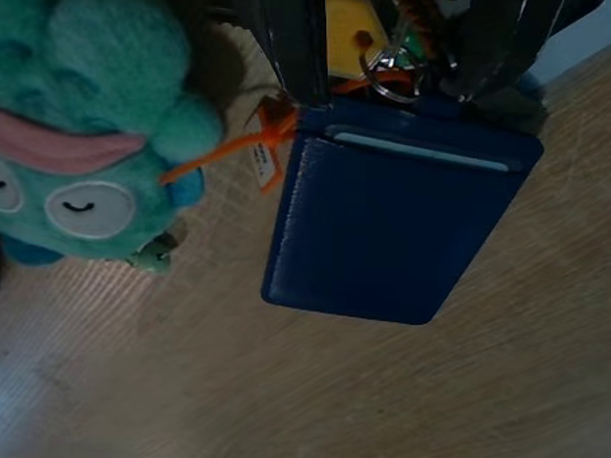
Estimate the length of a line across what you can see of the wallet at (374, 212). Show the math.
Physical span ≈ 6.8 cm
Opposite edges: (282, 194), (488, 236)
Apparent span = sqrt((488 - 282)^2 + (236 - 194)^2) = 210 px
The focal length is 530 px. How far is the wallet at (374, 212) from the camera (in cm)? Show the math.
Depth = focal length * physical span / apparent span = 530 * 6.8 / 210 = 17.2 cm
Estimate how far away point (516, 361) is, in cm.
22.5
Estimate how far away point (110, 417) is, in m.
0.302
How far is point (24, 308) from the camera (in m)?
0.244
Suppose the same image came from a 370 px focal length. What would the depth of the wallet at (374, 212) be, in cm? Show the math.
Depth = focal length * physical span / apparent span = 370 * 6.8 / 210 = 12.0 cm
